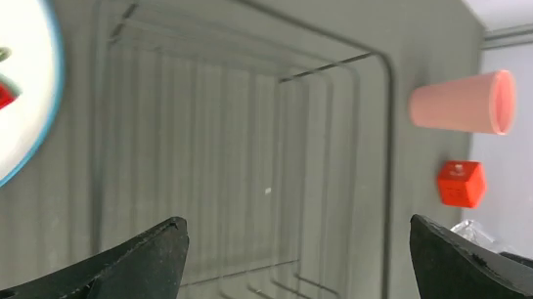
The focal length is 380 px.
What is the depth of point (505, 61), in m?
0.783
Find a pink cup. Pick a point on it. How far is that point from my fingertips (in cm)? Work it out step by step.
Where the fingertips would meet: pixel (296, 225), depth ~ 14.9 cm
Pink cup: pixel (477, 103), depth ~ 50.2 cm
Ahead = object depth - fingertip depth = 50.2 - 14.9 = 35.3 cm
Right of the fingertips ~ 24.1 cm
Down from the fingertips ~ -11.6 cm
Total distance = sqrt(ahead**2 + right**2 + down**2) = sqrt(35.3**2 + 24.1**2 + (-11.6)**2) = 44.3 cm
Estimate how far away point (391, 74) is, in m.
0.548
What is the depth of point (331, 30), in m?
0.452
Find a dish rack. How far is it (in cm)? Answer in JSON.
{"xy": [227, 111], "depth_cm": 36.1}
